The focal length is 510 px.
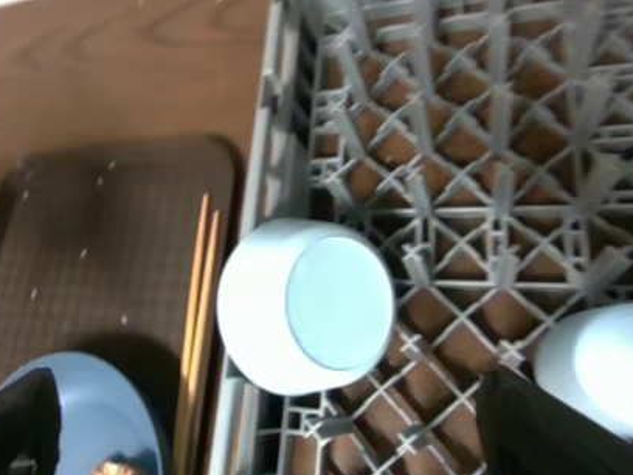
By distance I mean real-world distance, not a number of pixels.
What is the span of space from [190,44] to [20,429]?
0.527 m

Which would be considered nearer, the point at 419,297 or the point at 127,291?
the point at 419,297

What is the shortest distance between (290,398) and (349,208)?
0.148 m

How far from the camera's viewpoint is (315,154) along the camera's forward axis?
439 mm

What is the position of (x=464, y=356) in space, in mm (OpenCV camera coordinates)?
(102, 83, 363)

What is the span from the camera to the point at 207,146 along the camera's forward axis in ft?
1.578

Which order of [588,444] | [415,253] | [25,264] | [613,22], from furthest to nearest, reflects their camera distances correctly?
[25,264], [613,22], [415,253], [588,444]

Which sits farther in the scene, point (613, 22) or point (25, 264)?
point (25, 264)

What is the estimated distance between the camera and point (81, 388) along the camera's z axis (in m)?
0.424

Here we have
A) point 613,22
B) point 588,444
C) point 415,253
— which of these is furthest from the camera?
point 613,22

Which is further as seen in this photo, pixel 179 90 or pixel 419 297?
pixel 179 90

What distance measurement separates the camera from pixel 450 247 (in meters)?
0.381

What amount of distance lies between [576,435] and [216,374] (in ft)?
1.225

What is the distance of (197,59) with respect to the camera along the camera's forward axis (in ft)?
1.726

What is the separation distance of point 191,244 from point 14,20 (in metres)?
0.470

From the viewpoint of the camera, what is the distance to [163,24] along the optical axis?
0.558 meters

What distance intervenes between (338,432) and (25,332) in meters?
0.339

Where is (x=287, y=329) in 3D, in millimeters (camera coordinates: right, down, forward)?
(-17, 52, 284)

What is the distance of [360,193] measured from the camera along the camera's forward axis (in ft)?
1.373

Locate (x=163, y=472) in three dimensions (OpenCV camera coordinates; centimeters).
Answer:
(-11.0, 16.9, 35.7)

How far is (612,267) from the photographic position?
0.285 m

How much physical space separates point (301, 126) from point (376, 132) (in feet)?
0.208

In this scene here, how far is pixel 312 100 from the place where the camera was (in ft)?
1.464
